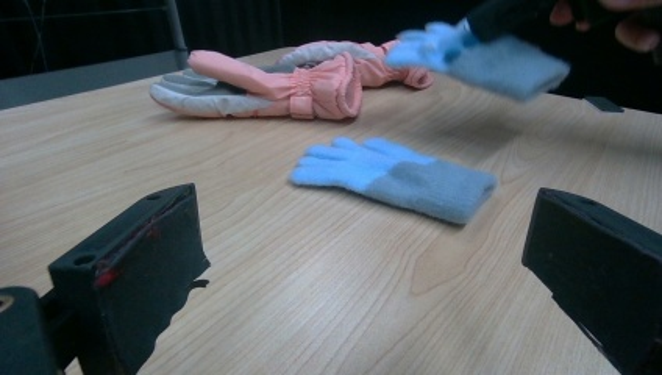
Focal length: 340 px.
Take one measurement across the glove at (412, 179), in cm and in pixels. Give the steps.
Physical size ≈ 13.3 cm
Edge pixels: (305, 153), (487, 198)
Size in the image = sqrt((487 - 305)^2 + (198 - 153)^2) = 187 px
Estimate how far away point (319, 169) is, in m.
0.242
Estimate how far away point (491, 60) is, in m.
0.257
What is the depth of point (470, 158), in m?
0.274
